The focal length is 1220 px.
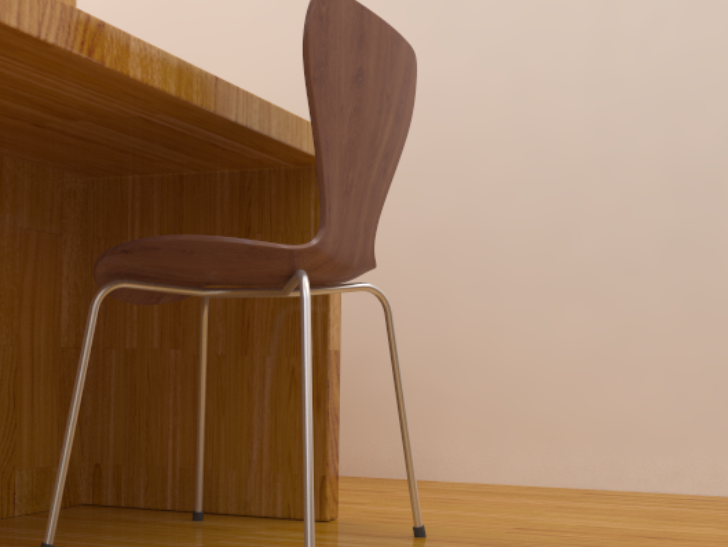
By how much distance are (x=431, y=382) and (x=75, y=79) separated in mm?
1430

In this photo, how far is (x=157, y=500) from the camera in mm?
1981

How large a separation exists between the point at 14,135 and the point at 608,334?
1318 millimetres

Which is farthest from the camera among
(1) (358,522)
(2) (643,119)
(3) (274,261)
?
(2) (643,119)

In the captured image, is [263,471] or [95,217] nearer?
[263,471]

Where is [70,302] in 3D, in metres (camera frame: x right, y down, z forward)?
(-0.49, 0.05, 2.02)

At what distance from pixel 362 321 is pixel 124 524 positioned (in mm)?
1004

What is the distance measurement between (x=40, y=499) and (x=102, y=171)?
54 cm

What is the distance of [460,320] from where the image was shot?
2.62 m

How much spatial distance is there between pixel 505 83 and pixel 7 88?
4.67 ft

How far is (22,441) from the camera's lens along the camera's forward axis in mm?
1880

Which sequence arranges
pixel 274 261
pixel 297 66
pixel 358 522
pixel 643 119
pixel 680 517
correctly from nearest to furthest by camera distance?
1. pixel 274 261
2. pixel 358 522
3. pixel 680 517
4. pixel 643 119
5. pixel 297 66

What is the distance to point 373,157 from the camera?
63.3 inches

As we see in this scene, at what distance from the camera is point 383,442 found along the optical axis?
266 centimetres

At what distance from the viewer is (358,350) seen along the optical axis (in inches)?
106

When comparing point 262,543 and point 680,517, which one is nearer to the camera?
point 262,543

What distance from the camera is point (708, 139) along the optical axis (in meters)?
2.48

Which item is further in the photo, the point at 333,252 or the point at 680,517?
the point at 680,517

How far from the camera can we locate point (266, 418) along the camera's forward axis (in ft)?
6.31

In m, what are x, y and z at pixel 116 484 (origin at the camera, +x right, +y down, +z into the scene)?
(-0.42, 0.35, 2.01)

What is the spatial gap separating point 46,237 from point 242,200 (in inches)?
12.8

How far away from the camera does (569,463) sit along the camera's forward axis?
2.52 m

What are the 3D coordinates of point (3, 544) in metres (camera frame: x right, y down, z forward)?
(-0.48, 0.36, 1.57)
